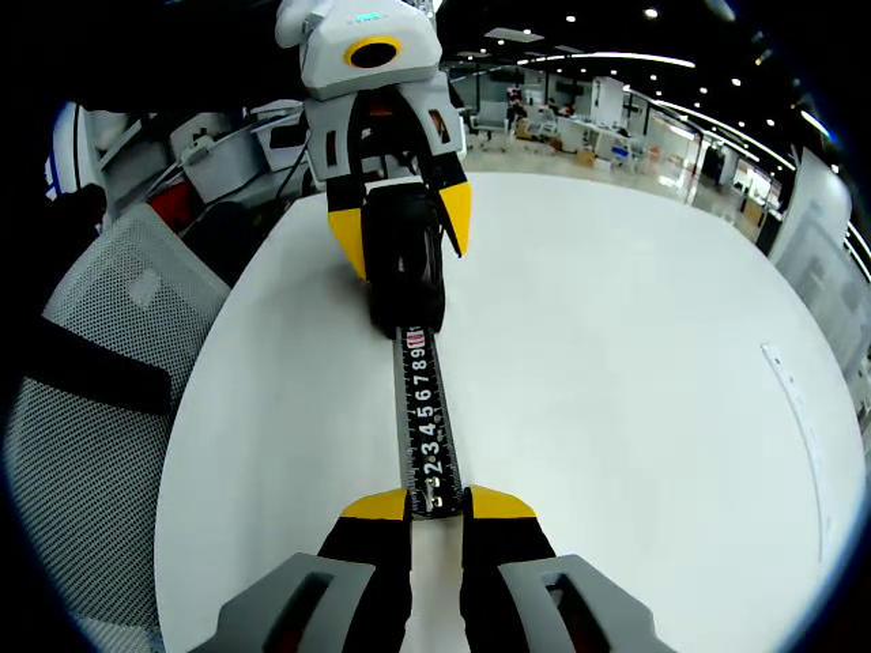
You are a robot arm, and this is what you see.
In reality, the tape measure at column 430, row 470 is 0.026 m wide.
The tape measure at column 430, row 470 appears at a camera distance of 0.123 m.
